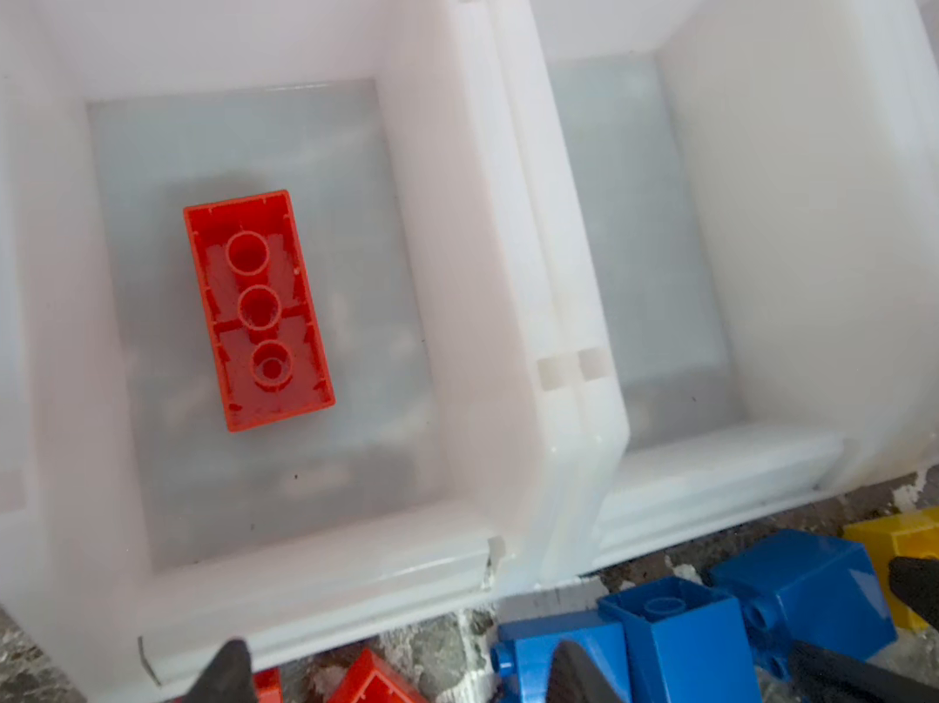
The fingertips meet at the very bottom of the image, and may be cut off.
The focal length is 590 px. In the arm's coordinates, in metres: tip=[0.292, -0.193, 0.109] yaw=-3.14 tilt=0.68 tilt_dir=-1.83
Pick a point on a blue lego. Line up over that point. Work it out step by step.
Blue lego: at (694, 686)
Where the gripper would land: (344, 595)
Error right in the picture ≈ 0.109 m
Error up in the picture ≈ -0.032 m
Picture right, in the arm's axes = (cos(yaw), sin(yaw)) = (cos(-3.14), sin(-3.14)) = (-1.000, -0.002)
Picture up, in the arm's axes = (-sin(yaw), cos(yaw)) = (0.002, -1.000)
Move = error right * picture right + error up * picture up = 0.109 * (-1.000, -0.002) + (-0.032) * (0.002, -1.000) = (-0.109, 0.032) m
New position = tip + move = (0.292, -0.193) + (-0.109, 0.032) = (0.183, -0.161) m
Length of the move = sqrt((-0.109)^2 + 0.032^2) = 0.114 m
Lined up before the move (within 0.02 m)? 0.114 >= 0.02, so no
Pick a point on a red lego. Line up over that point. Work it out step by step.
Red lego: at (247, 251)
Where the gripper would land: (344, 595)
Error right in the picture ≈ -0.029 m
Error up in the picture ≈ 0.091 m
Picture right, in the arm's axes = (cos(yaw), sin(yaw)) = (cos(-3.14), sin(-3.14)) = (-1.000, -0.002)
Picture up, in the arm's axes = (-sin(yaw), cos(yaw)) = (0.002, -1.000)
Move = error right * picture right + error up * picture up = -0.029 * (-1.000, -0.002) + 0.091 * (0.002, -1.000) = (0.029, -0.091) m
New position = tip + move = (0.292, -0.193) + (0.029, -0.091) = (0.321, -0.284) m
Length of the move = sqrt(0.029^2 + (-0.091)^2) = 0.096 m
Lined up before the move (within 0.02 m)? 0.096 >= 0.02, so no
